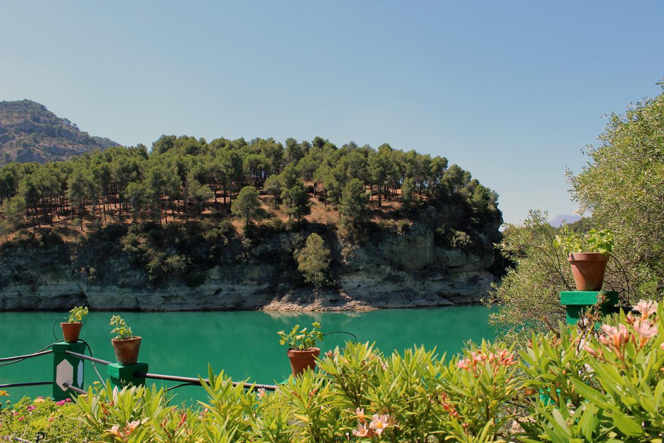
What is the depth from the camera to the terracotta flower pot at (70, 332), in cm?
439.5
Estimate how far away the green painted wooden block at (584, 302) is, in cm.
319.3
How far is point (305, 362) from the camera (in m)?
3.309
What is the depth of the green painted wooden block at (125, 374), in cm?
343.9
